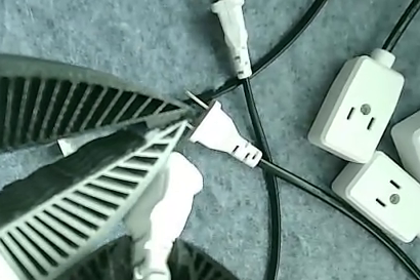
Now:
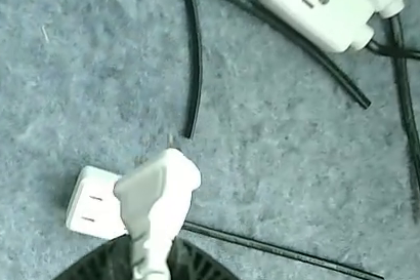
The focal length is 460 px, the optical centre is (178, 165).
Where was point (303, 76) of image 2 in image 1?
[368, 254]
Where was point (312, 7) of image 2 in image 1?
[385, 206]
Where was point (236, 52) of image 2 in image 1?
[310, 235]
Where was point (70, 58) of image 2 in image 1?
hidden
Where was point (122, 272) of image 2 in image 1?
on the gripper
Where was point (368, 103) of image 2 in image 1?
out of view
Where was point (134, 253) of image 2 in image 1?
on the gripper
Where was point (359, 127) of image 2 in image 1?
out of view
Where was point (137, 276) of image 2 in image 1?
on the gripper
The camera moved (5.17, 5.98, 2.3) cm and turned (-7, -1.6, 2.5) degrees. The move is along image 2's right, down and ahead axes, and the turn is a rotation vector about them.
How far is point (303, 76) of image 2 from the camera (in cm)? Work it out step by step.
In image 1: (368, 254)
Lens distortion: small
Corrected for the turn = (368, 254) rotated by (7, 1.6, -2.5) degrees = (383, 189)
Disparity in y = 189 - 76 = 113 px
Pixels from centre = 189 - 165 = 24 px
Depth = (focal length · move down - pixels from centre · move ahead) / disparity = (460 · 5.98 - 24 · 2.3) / 113 = (2750.8 - 55.2) / 113 = 2695.6 / 113 = 23.9 cm
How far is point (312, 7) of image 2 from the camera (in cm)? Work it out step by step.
In image 1: (385, 206)
Lens distortion: small
Corrected for the turn = (385, 206) rotated by (7, 1.6, -2.5) degrees = (401, 140)
Disparity in y = 140 - 7 = 133 px
Pixels from centre = 140 - 165 = -25 px
Depth = (focal length · move down - pixels from centre · move ahead) / disparity = (460 · 5.98 - (-25) · 2.3) / 133 = (2750.8 - (-57.5)) / 133 = 2808.3 / 133 = 21.1 cm
